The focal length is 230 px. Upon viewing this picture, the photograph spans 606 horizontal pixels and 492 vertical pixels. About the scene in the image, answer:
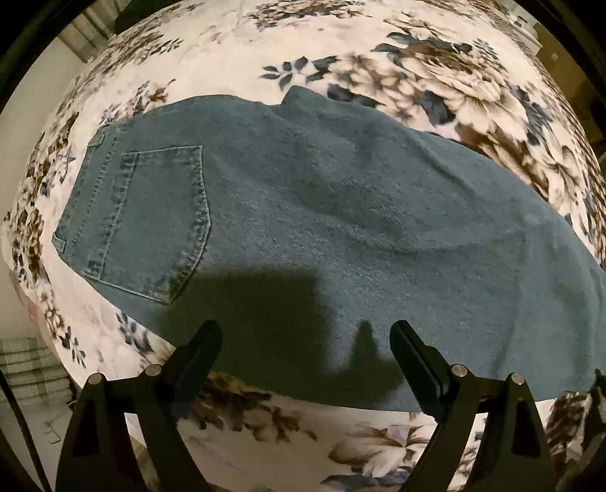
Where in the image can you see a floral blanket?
[436,76]

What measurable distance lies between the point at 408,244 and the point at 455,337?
0.08m

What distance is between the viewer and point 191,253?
6.47 inches

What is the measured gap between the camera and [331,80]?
17.6 cm

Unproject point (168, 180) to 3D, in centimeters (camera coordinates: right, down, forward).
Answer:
(-11.8, -6.6, 16.9)

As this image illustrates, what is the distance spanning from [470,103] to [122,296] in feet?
1.31

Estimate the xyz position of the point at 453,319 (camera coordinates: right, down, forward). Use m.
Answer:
(0.109, 0.046, 0.142)

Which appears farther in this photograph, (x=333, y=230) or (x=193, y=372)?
(x=333, y=230)

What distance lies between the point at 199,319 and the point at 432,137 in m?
0.22

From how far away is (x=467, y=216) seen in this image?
0.450 ft

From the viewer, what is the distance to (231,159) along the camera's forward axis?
0.16 meters

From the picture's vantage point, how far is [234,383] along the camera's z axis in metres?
0.18

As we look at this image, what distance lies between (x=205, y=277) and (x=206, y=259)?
0.01 meters

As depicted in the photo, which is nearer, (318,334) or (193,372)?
(193,372)

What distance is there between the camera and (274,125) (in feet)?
0.49

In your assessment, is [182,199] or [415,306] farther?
[182,199]

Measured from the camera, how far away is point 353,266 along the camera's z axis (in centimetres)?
15.1

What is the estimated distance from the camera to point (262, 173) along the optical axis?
6.17 inches
